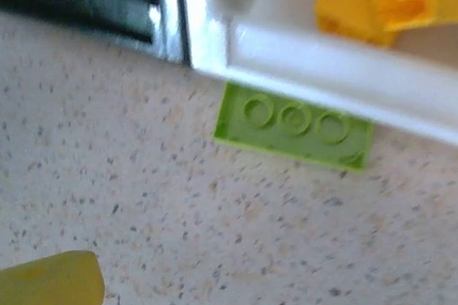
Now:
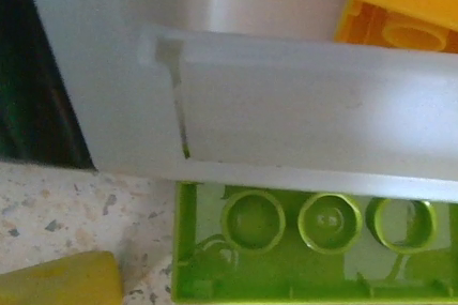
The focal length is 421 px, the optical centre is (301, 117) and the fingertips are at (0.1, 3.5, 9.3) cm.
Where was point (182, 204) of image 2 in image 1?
[225, 95]
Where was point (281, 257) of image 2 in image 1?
[267, 132]
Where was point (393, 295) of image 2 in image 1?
[318, 161]
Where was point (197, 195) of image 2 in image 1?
[234, 94]
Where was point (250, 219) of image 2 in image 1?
[256, 112]
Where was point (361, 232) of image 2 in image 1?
[311, 131]
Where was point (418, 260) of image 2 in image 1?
[337, 149]
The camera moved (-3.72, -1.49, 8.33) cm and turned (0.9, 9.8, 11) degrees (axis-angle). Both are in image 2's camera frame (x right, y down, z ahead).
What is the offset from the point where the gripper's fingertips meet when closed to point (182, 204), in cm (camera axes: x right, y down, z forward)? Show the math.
Same point in image 1: (225, 95)
Lens distortion: small
Without the rotation = (225, 95) rotated by (-0.9, -9.8, -11) degrees = (146, 123)
Shift in y = 123 - 204 = -81 px
Pixels from centre = 123 - 117 = 6 px
Depth = (focal length × move down - pixels from centre × move ahead) / shift = (421 × (-1.49) - 6 × 8.33) / (-81) = (-627.29 - 49.98) / (-81) = -677.27 / (-81) = 8.4 cm
Right of the camera = (x - centre x) × depth / focal length = (182 - 301) × 8.4 / 421 = -2.4 cm
Down from the camera = (y - centre y) × depth / focal length = (204 - 117) × 8.4 / 421 = 1.7 cm
From the fingertips = (right, down, depth) - fingertips = (-2.4, 1.7, 8.4) - (0.1, 3.5, 9.3) = (-2.5, -1.8, -0.9) cm
Between the fingers? no
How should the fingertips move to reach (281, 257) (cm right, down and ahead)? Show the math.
Same point in image 1: (267, 132)
Lens distortion: small
Without the rotation = (267, 132) rotated by (-0.9, -9.8, -11) degrees = (197, 153)
Shift in y = 153 - 257 = -104 px
Pixels from centre = 153 - 117 = 36 px
Depth = (focal length × move down - pixels from centre × move ahead) / shift = (421 × (-1.49) - 36 × 8.33) / (-104) = (-627.29 - 299.88) / (-104) = -927.17 / (-104) = 8.9 cm
Right of the camera = (x - centre x) × depth / focal length = (281 - 301) × 8.9 / 421 = -0.4 cm
Down from the camera = (y - centre y) × depth / focal length = (257 - 117) × 8.9 / 421 = 3.0 cm
From the fingertips = (right, down, depth) - fingertips = (-0.4, 3.0, 8.9) - (0.1, 3.5, 9.3) = (-0.5, -0.5, -0.4) cm
Between the fingers? yes
